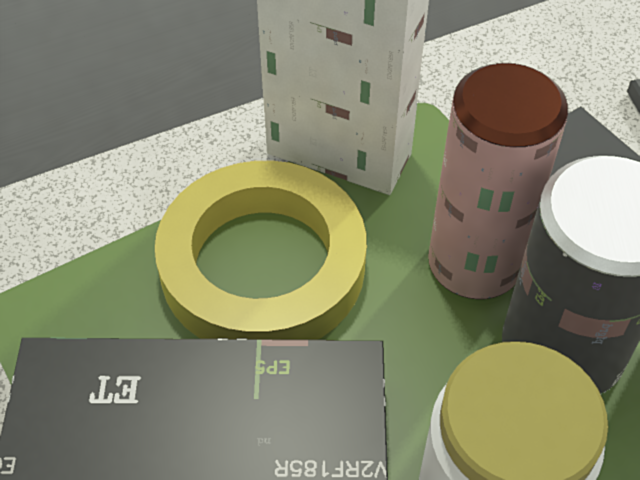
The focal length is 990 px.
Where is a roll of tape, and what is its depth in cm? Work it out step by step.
Location: (251, 197)
Opposite edges: (155, 250), (365, 250)
Apparent size = 365 - 155 = 210 px
Real size ~ 11.4 cm
Distance = focal length * real size / apparent size = 990 * 11.4 / 210 = 53.7 cm
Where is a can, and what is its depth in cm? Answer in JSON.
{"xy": [494, 176], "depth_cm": 45.9}
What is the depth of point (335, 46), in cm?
51.4
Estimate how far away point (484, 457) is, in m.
0.383
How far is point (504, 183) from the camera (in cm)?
46.1
